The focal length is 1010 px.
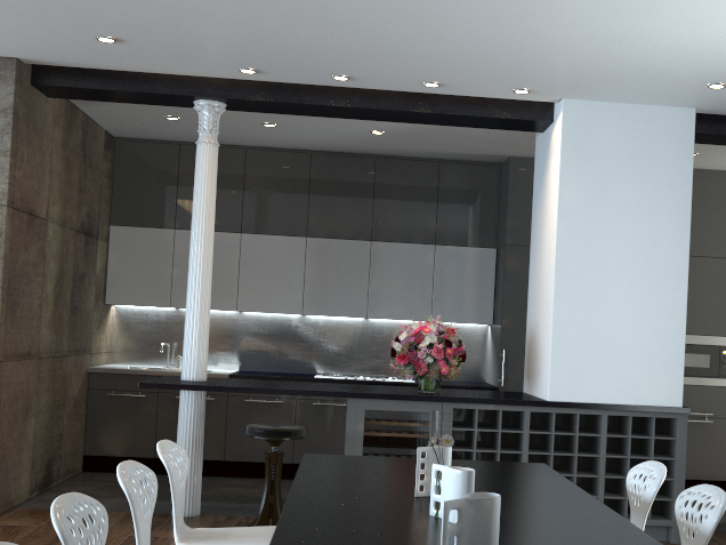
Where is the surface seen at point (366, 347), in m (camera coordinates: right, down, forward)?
(0.04, 0.73, 9.78)

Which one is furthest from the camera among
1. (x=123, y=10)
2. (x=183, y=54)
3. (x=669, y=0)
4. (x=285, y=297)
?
(x=285, y=297)

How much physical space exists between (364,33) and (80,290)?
4.02m

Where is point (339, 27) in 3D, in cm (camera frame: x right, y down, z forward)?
(-12, -134, 563)

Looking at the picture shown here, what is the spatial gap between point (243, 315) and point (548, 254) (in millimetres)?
3722

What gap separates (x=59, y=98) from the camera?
7.79 metres

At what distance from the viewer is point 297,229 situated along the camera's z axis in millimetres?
9473

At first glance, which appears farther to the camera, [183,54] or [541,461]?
[541,461]

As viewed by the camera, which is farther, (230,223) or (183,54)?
(230,223)

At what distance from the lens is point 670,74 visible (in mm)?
6079

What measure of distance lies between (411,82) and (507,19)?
1.52m

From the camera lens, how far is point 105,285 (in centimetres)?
942

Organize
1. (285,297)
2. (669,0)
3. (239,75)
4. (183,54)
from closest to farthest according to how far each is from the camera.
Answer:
(669,0), (183,54), (239,75), (285,297)

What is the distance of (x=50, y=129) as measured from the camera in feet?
24.9

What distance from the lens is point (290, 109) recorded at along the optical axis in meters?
7.32

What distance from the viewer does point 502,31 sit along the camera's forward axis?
5.47 meters

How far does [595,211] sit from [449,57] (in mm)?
1567

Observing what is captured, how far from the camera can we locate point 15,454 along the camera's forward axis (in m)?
7.13

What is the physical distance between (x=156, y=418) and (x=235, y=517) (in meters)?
2.10

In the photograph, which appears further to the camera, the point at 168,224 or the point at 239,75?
the point at 168,224

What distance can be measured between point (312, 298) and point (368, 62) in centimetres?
353

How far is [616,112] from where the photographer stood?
6.86 m

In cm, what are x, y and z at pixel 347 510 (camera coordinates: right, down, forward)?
(-5, 81, 344)
